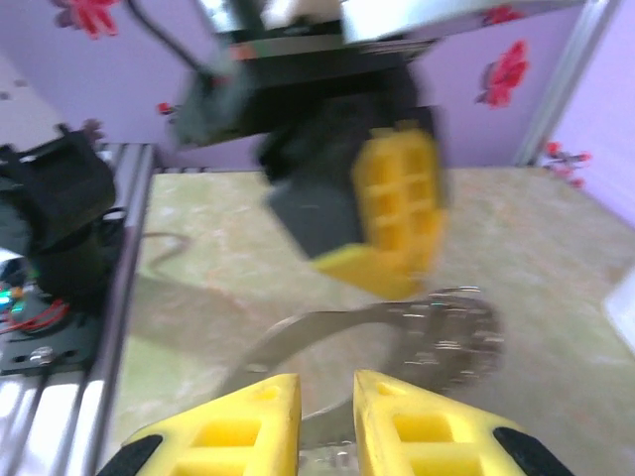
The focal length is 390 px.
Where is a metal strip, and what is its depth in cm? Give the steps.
Position in the image: (587, 24)
Edges: (554, 75), (576, 86)
Apparent span = √((576 - 554)² + (86 - 75)²) = 25 px
Actual span ≈ 4.5 cm
Distance = focal length × actual span / apparent span = 390 × 4.5 / 25 = 70.2 cm
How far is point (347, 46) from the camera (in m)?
0.124
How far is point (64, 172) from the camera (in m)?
0.291
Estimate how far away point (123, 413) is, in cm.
29.0
